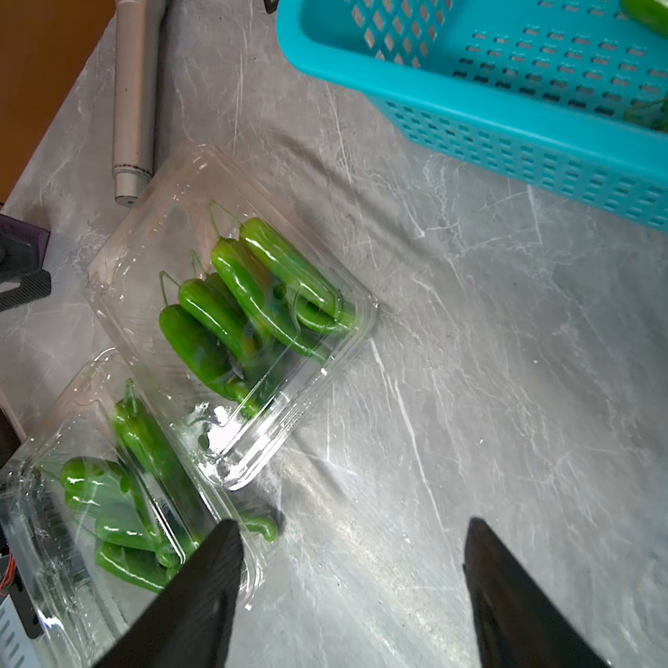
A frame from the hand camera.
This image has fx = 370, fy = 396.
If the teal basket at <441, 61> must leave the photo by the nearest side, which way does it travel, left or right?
Right
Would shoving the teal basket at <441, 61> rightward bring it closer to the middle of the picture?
No
